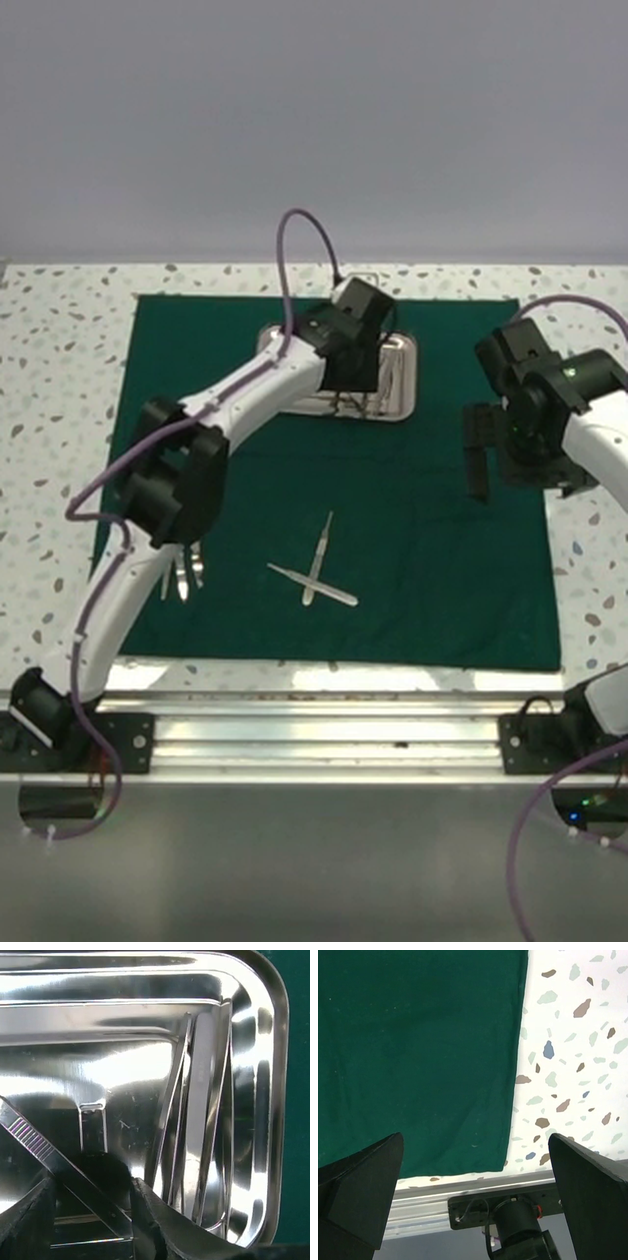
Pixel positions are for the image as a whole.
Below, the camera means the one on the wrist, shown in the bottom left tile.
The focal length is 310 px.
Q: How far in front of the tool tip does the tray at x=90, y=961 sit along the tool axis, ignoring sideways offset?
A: 2.6in
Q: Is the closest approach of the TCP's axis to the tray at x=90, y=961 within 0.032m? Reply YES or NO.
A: NO
